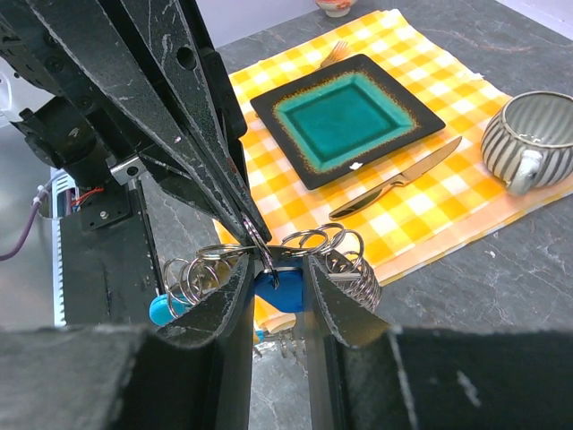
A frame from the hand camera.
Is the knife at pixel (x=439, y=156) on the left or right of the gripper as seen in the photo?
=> Right!
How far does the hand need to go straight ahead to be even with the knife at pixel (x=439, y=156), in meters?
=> 0.270 m along the approach axis.
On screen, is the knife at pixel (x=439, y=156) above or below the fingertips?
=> The knife at pixel (x=439, y=156) appears above the fingertips in the image.
